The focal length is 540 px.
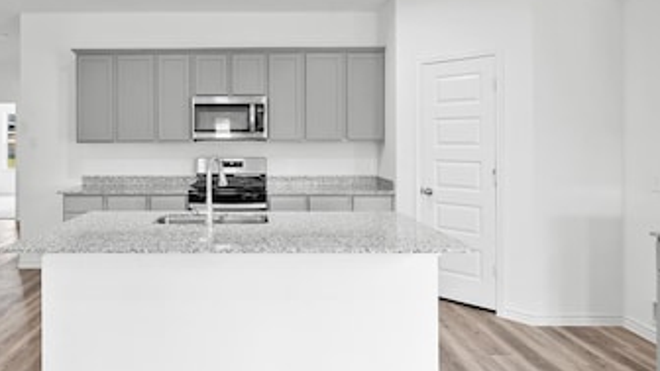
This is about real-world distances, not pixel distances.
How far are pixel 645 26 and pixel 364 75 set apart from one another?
2285mm

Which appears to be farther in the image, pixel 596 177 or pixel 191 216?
pixel 596 177

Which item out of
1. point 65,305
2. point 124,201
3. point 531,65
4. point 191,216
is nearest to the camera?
point 65,305

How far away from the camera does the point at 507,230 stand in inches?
173

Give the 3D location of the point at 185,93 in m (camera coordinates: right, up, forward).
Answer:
(-1.46, 0.92, 5.20)

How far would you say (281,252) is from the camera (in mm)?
2474

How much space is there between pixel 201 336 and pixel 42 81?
12.8 ft

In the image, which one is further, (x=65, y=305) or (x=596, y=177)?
(x=596, y=177)

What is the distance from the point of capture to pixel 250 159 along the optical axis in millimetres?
5560

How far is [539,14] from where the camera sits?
4.20 metres

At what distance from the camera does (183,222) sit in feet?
10.0

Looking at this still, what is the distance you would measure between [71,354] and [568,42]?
397 centimetres

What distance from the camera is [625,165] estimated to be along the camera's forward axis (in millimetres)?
4374

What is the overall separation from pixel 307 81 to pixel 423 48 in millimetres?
1204

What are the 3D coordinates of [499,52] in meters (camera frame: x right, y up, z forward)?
(1.29, 1.05, 4.33)

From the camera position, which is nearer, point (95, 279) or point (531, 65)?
point (95, 279)

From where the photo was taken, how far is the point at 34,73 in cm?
520

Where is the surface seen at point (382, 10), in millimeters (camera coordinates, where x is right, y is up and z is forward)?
(498, 1762, 5396)

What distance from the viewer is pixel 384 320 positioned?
9.21 feet

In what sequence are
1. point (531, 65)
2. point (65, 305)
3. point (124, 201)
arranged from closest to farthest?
point (65, 305), point (531, 65), point (124, 201)

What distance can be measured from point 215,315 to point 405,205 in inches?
101

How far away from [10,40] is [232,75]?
3.51 meters

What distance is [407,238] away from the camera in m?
2.71
